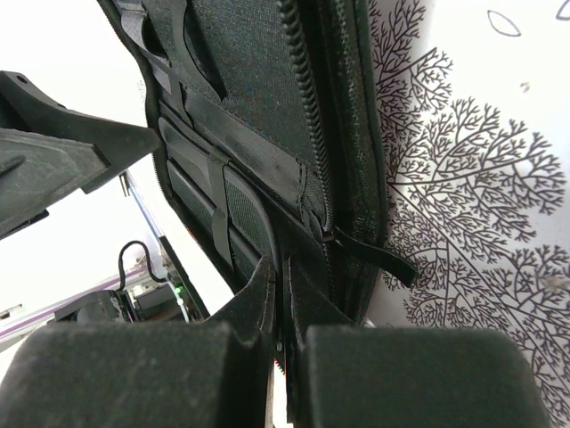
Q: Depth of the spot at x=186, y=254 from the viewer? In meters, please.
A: about 0.401 m
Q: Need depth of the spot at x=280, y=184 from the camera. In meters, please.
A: about 0.136 m
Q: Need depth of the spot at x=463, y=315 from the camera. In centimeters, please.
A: about 9.5 cm
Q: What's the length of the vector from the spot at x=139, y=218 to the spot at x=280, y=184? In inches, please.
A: about 24.5 in
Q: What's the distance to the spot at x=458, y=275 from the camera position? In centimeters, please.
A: about 9.2 cm
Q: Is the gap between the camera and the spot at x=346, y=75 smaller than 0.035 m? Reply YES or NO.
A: NO
